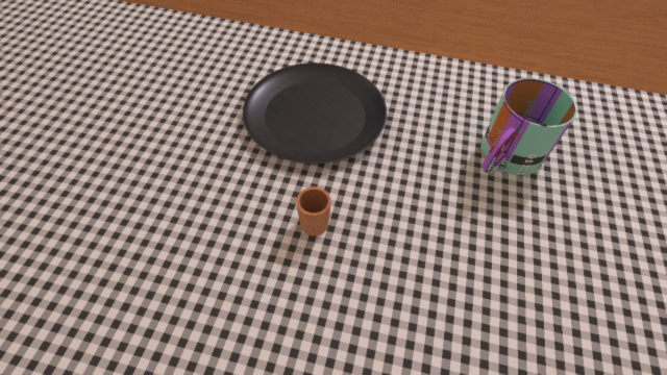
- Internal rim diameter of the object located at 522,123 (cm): 6.7
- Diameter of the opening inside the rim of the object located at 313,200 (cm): 2.6
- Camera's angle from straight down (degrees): 36
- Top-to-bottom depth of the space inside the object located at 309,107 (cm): 1.0
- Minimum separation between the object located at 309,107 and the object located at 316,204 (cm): 5.2
